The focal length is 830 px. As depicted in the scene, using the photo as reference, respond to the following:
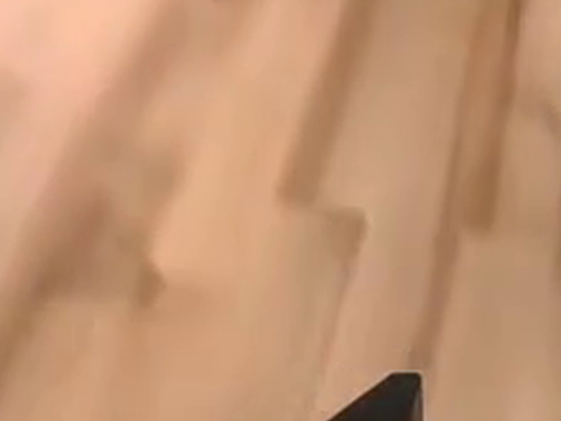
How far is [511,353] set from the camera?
0.327 m

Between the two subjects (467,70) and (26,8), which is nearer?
(467,70)

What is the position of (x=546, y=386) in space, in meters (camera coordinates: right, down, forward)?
(0.106, 0.071, 0.316)

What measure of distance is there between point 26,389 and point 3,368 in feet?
0.047

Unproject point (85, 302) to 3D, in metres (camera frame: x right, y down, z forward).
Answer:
(-0.078, 0.039, 0.372)

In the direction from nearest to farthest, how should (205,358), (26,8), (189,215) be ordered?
(205,358) < (189,215) < (26,8)

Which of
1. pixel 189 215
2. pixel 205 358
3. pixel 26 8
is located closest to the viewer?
pixel 205 358

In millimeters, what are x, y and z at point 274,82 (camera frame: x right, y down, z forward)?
(-1, -64, 435)

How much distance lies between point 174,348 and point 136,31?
0.192 meters

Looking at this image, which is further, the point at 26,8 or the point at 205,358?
the point at 26,8

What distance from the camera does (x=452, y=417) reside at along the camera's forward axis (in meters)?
0.315

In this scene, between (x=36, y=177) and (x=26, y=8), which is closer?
(x=36, y=177)

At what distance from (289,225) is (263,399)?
0.275 feet

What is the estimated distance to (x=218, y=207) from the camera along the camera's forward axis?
0.392 meters

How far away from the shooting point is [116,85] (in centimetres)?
44.6

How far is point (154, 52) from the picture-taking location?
458mm

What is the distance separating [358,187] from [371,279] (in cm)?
5.1

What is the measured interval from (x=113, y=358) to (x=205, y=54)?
17.3cm

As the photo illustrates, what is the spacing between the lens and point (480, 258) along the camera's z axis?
356 mm

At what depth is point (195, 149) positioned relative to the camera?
415 mm

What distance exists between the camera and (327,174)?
39.5 cm

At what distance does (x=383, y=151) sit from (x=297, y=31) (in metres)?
0.095

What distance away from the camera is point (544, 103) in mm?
403
